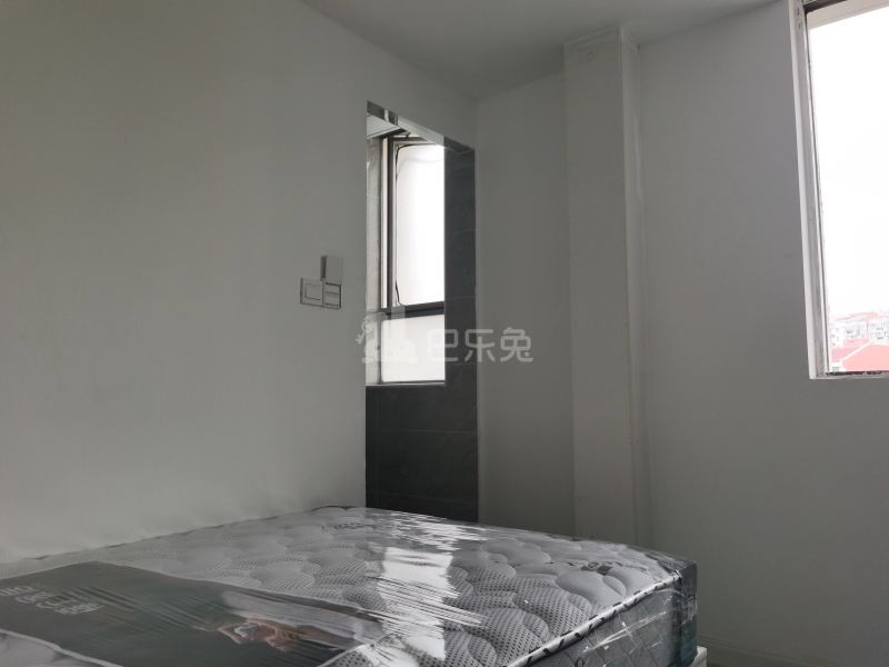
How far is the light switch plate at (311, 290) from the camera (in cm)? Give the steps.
Edges: (311, 278), (311, 306)
Physical size ≈ 9.1 cm
Size in pixels = 306 - 278 = 28 px
Focal length ≈ 690 px
Distance from the camera = focal length * physical size / size in pixels = 690 * 9.1 / 28 = 224.2 cm
